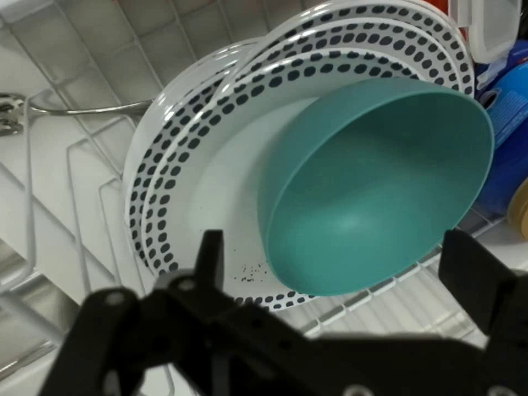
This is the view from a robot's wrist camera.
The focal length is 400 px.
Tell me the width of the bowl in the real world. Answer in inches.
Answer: 6.4
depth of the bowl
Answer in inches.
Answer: 13.1
